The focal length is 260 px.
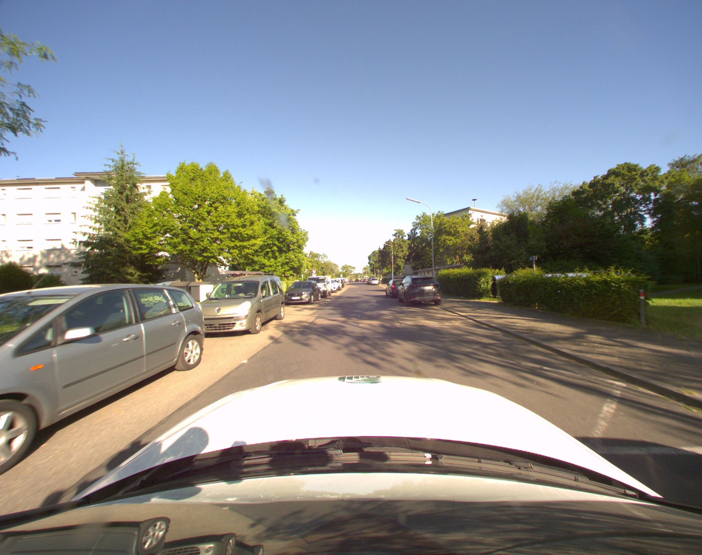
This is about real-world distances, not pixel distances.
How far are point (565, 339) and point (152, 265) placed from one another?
23.6m

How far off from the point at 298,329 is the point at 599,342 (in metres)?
7.58

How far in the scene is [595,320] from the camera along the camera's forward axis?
7877mm

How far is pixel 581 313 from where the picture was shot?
8.46 metres

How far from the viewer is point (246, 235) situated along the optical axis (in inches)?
775

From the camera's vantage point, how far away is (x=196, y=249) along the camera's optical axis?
1996cm

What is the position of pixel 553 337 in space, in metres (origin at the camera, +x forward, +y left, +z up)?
(6.22, -4.67, -1.43)

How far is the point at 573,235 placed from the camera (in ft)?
57.2

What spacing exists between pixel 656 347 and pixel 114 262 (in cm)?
2891

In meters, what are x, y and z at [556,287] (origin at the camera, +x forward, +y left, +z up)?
(9.52, -7.29, -0.40)

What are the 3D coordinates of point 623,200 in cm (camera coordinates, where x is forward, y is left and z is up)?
(3232, -3294, 920)

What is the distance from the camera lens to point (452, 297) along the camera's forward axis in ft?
61.4

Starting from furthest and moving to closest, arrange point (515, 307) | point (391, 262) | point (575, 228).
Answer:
point (391, 262)
point (575, 228)
point (515, 307)

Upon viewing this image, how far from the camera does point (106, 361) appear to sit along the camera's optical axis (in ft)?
10.4

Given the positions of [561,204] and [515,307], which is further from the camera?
[561,204]

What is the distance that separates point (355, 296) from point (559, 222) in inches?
660

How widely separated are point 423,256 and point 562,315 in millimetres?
58245

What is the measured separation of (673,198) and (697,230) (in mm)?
9382

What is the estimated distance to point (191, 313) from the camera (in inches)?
194

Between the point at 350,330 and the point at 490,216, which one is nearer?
the point at 350,330

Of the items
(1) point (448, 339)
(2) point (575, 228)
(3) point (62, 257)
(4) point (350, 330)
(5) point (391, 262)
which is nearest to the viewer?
(1) point (448, 339)

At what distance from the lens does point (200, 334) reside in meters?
5.13

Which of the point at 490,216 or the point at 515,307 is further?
the point at 490,216
